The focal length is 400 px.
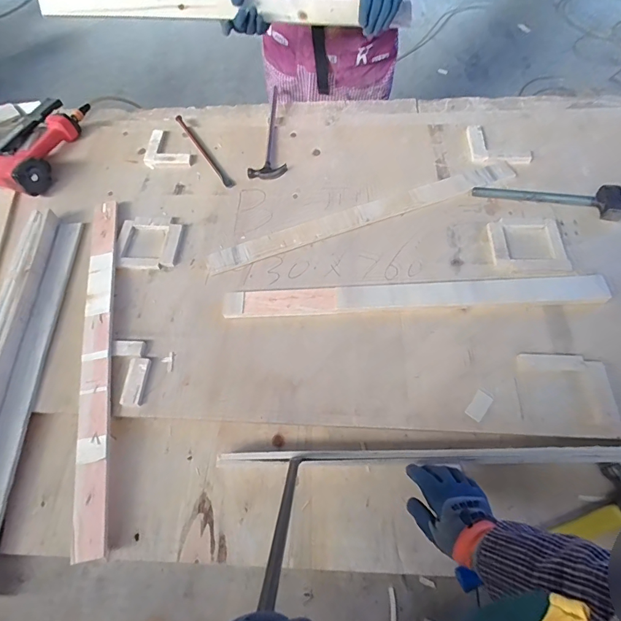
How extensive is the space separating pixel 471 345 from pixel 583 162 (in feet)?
1.969

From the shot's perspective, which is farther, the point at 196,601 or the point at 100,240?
the point at 100,240

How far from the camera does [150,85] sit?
7.585ft

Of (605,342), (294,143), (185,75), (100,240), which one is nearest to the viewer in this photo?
(605,342)

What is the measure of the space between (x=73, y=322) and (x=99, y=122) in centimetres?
64.3

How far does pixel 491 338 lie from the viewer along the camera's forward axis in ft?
2.464

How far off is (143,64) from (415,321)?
2.368 meters

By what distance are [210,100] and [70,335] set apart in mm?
2031

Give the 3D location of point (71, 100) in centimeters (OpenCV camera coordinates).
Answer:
(-140.4, -123.5, 232.7)

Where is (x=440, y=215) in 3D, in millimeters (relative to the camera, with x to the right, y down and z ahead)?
(300, -220, 914)

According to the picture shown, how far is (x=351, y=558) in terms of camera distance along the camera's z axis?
640 millimetres

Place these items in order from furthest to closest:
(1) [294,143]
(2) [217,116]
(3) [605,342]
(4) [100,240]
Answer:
(2) [217,116] → (1) [294,143] → (4) [100,240] → (3) [605,342]

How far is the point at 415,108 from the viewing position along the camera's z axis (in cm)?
115.7

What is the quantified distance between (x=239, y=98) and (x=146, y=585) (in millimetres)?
2415

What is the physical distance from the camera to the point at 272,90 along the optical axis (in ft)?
3.923

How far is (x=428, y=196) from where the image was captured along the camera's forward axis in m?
0.931

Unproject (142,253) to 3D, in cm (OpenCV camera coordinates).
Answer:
(-38.2, -12.9, 89.9)

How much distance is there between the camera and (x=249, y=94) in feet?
7.600

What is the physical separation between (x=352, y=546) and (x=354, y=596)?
2.78 inches

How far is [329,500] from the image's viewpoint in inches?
26.61

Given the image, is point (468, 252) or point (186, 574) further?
point (468, 252)

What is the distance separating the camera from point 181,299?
84.5 centimetres
